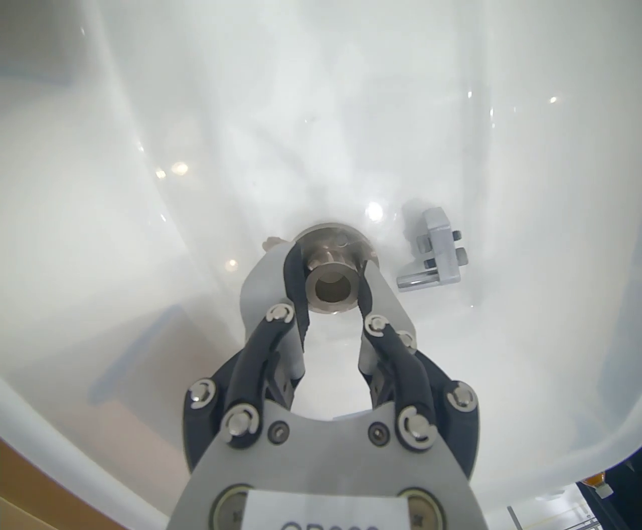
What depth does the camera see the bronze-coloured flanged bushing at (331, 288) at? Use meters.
Roughly 0.137m.
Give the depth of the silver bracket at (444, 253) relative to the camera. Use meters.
Roughly 0.125m.
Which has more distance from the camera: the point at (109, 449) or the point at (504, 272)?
The point at (109, 449).
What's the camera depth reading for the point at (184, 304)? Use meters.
Roughly 0.147m.
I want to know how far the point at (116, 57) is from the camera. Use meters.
Roughly 0.095m.
